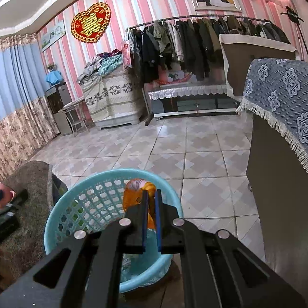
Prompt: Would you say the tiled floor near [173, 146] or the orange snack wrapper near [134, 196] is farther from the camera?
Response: The tiled floor.

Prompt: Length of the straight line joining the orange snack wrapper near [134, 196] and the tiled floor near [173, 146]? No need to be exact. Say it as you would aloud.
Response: One hundred eighteen centimetres.

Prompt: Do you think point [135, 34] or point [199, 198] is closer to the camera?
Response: Point [199, 198].

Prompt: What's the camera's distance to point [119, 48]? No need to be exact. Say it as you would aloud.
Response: One hundred seventy-six centimetres.

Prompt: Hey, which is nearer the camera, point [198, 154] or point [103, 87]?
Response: Point [198, 154].

